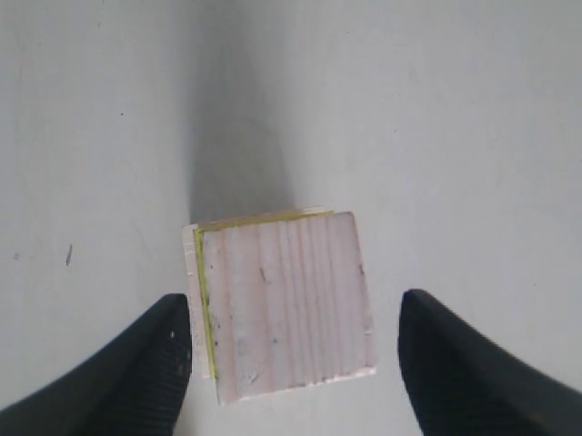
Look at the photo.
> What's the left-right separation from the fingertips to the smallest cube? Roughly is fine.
4mm to the left
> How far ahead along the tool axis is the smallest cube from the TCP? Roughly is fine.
12mm
